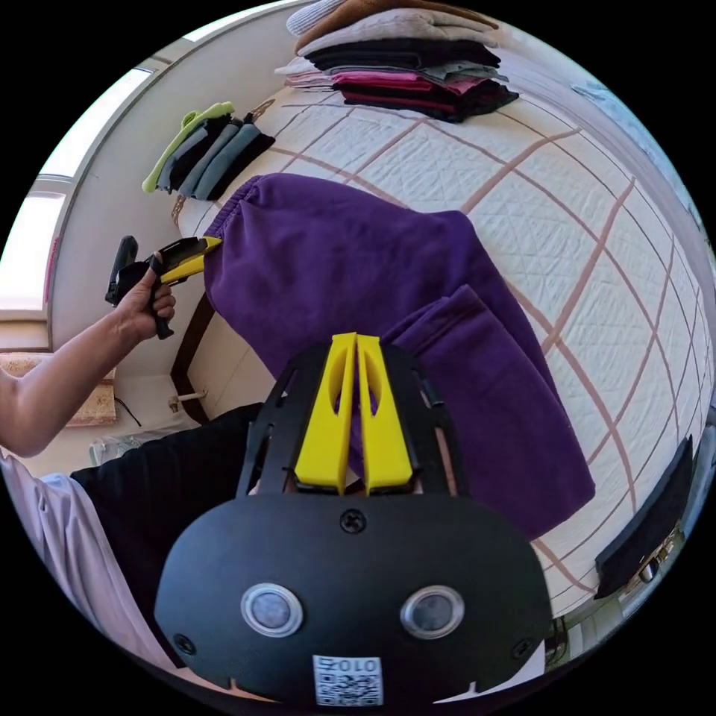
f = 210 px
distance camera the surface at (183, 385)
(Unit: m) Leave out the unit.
1.335
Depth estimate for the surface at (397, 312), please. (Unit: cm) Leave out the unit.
22.4
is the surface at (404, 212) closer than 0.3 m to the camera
Yes
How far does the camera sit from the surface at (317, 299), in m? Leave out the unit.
0.243
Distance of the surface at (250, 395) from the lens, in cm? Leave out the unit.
116.5
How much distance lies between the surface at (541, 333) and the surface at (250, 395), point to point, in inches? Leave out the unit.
52.4
